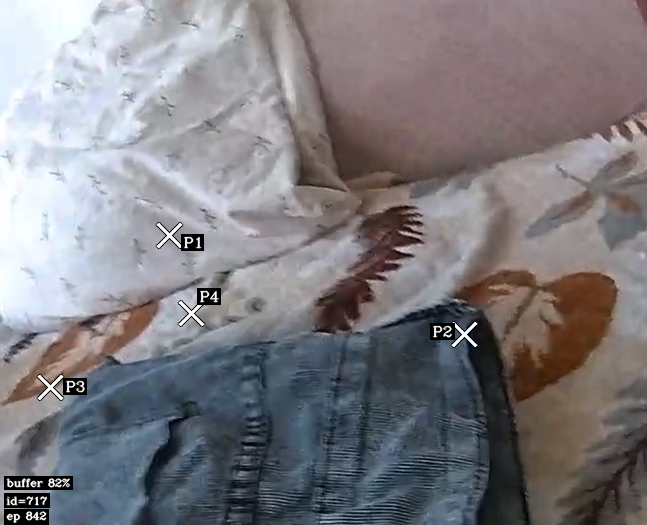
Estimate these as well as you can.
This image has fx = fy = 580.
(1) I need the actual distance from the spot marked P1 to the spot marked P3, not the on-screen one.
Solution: 6.7 inches.
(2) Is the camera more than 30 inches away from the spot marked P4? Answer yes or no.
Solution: No.
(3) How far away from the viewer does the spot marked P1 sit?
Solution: 19.6 inches.
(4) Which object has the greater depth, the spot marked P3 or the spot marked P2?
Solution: The spot marked P3.
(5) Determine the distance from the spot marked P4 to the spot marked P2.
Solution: 10.4 inches.
